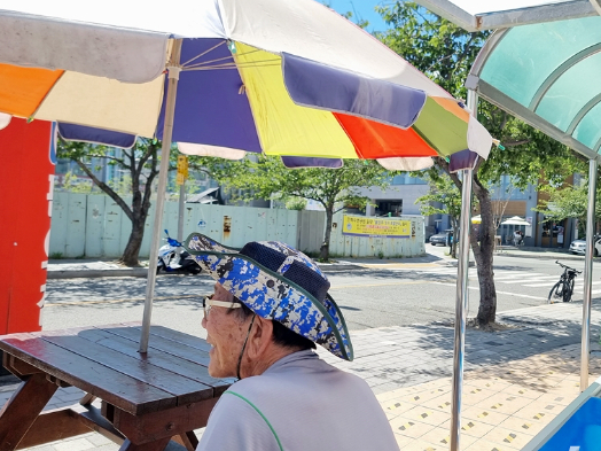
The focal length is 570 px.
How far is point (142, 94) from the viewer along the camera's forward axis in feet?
14.3

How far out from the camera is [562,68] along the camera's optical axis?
3.73 meters

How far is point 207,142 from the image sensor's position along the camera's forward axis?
177 inches

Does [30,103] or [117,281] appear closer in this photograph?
[30,103]

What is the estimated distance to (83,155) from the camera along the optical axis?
1610 centimetres

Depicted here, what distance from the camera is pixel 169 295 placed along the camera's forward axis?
12.4m

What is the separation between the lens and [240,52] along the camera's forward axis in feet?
10.4

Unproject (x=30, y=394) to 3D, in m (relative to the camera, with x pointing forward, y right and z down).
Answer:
(3.33, -1.52, 0.95)

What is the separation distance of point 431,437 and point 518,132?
6525 mm

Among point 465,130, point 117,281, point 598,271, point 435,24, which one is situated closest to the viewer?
point 465,130

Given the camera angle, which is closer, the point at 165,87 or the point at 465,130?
the point at 465,130

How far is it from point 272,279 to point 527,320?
11098mm

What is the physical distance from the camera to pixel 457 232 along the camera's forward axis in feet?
114

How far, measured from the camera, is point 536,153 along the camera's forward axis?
969 centimetres

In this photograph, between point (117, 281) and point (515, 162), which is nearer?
point (515, 162)

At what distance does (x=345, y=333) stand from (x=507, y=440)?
11.9 ft

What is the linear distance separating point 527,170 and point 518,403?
5.90 meters

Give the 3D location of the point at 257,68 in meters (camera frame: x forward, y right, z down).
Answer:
(3.71, -0.28, -1.01)

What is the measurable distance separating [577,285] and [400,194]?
109 feet

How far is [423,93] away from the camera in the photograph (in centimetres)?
240

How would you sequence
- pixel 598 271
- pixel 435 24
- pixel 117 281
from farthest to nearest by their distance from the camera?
pixel 598 271 → pixel 117 281 → pixel 435 24

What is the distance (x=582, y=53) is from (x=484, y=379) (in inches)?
166

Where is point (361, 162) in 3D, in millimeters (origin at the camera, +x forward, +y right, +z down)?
(21846, 2357, -2418)
